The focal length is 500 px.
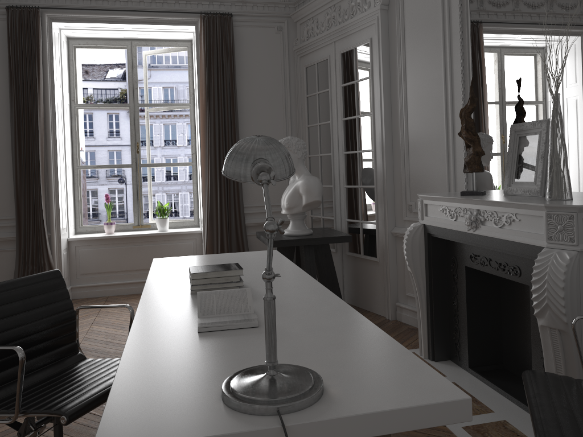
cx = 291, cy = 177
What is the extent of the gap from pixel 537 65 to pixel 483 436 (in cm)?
201

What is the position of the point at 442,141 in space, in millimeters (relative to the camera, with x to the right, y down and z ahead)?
(1170, -277, 3909)

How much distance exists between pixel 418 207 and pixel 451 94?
91cm

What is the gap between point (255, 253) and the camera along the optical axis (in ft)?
12.0

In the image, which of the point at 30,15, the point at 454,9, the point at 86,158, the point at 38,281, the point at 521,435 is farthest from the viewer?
the point at 86,158

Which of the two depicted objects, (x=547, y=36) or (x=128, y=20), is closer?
(x=547, y=36)

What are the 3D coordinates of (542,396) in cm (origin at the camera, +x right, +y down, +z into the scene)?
(83, 72, 166)

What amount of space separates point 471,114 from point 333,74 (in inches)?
74.5

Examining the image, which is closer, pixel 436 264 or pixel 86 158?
pixel 436 264

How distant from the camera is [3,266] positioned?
518 centimetres

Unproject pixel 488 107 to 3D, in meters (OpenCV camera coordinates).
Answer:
(1.31, -0.47, 3.34)

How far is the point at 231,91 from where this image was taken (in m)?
5.57

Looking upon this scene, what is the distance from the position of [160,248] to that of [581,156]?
4.55m

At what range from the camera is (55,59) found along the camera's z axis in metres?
5.39

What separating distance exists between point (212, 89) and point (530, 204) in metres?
3.89

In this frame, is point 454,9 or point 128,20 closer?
point 454,9

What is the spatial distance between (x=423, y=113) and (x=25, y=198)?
401 centimetres

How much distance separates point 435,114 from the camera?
3955 millimetres

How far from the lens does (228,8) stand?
566 centimetres

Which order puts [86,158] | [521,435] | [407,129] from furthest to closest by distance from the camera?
1. [86,158]
2. [407,129]
3. [521,435]

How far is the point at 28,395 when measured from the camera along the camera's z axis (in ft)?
6.27

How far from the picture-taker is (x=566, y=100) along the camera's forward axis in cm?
267

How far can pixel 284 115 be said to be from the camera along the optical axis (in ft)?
19.1
